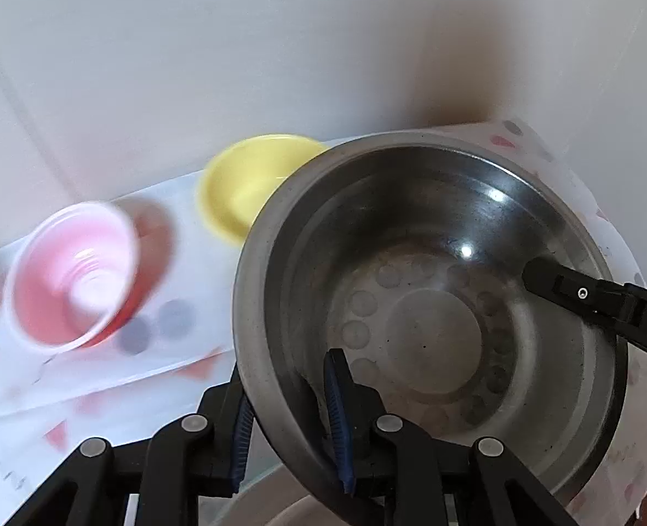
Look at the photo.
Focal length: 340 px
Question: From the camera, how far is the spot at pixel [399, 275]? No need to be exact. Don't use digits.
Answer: fifteen centimetres

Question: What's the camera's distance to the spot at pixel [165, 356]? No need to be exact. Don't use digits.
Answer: twenty-one centimetres

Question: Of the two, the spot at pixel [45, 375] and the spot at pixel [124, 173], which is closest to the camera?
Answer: the spot at pixel [45, 375]

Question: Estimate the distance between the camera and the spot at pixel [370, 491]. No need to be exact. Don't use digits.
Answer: six centimetres

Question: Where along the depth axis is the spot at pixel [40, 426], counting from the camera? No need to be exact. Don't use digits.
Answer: sixteen centimetres

